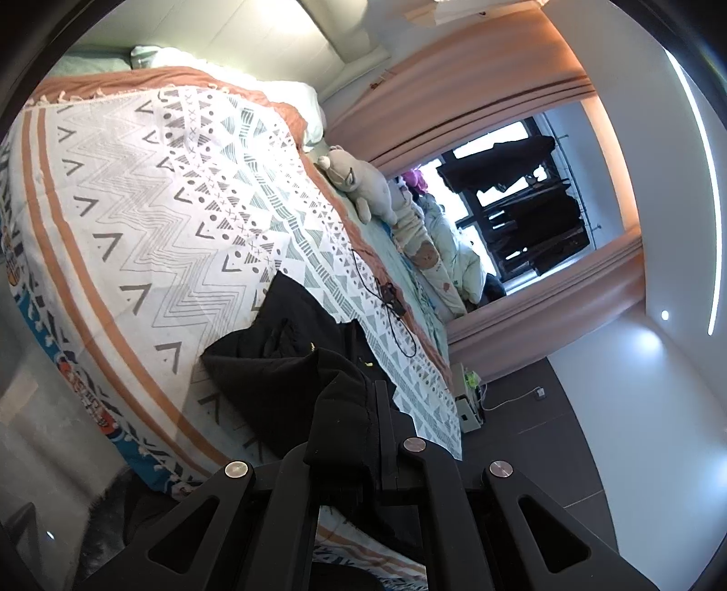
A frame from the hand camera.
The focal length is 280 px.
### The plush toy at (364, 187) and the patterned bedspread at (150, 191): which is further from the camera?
The plush toy, by depth.

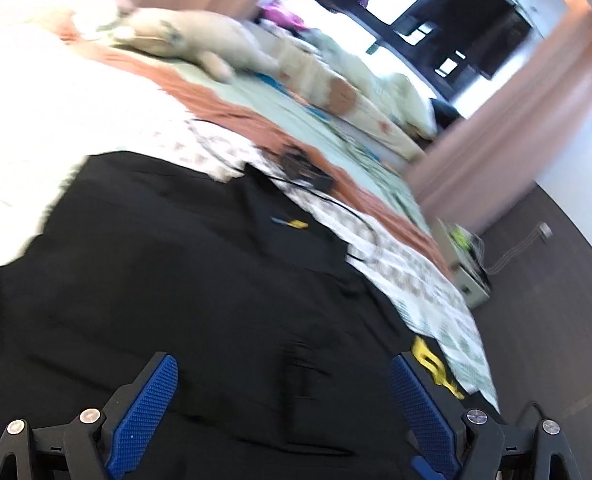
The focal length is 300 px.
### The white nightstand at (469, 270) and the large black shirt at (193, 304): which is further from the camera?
The white nightstand, by depth.

